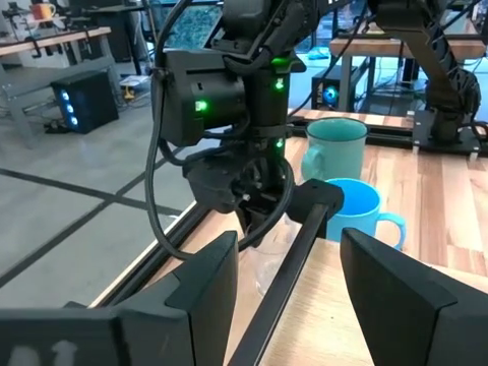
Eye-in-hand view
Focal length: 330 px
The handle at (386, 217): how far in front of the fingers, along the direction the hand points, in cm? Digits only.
26.2

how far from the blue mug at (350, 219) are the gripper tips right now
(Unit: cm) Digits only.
28.7

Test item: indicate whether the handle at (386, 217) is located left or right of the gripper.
right

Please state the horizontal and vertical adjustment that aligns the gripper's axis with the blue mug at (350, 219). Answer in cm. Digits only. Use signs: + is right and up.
(9.6, -11.0)

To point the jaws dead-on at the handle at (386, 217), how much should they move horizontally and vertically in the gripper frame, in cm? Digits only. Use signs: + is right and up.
(14.4, -11.4)

